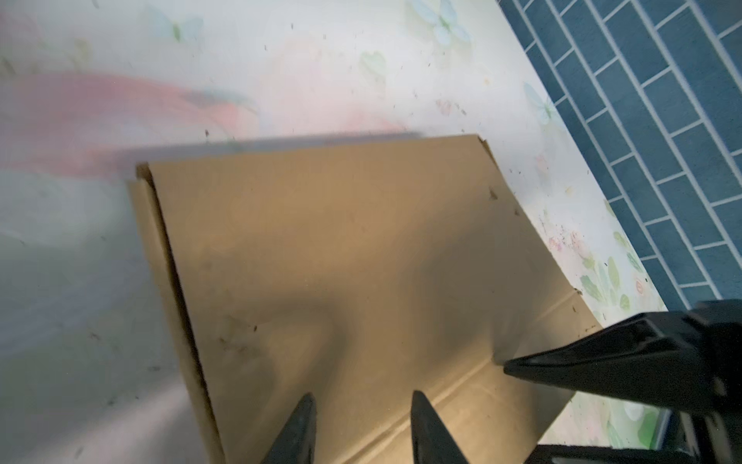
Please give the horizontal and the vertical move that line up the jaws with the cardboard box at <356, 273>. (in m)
0.00 m to the left; 0.01 m up.
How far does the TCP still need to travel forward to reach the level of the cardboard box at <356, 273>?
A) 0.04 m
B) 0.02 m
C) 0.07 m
C
